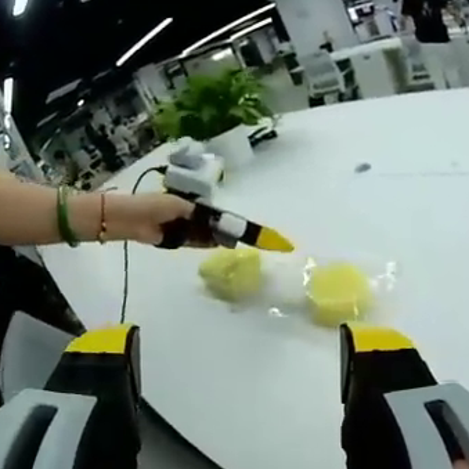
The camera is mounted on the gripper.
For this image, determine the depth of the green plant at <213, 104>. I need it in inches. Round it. 32 in.
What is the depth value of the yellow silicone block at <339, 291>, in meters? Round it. 0.31 m.
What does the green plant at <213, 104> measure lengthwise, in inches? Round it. 15 in.
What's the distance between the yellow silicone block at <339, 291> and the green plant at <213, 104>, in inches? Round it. 26 in.
